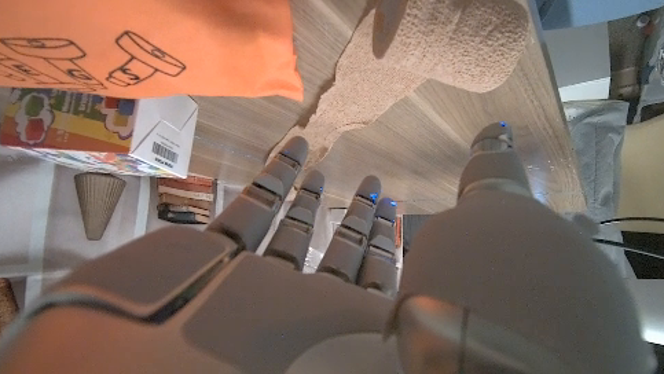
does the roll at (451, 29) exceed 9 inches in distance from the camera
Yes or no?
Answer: no
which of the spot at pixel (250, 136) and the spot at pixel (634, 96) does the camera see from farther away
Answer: Out of the spot at pixel (250, 136) and the spot at pixel (634, 96), the one further from the camera is the spot at pixel (634, 96).
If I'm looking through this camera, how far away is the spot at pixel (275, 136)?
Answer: Looking through the camera, the spot at pixel (275, 136) is about 18.1 inches away.
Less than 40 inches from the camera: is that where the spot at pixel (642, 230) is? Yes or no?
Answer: no
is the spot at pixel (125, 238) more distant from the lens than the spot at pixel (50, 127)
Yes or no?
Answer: yes
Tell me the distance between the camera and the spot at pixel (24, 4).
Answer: Seen from the camera, the spot at pixel (24, 4) lies at a depth of 5.5 inches.
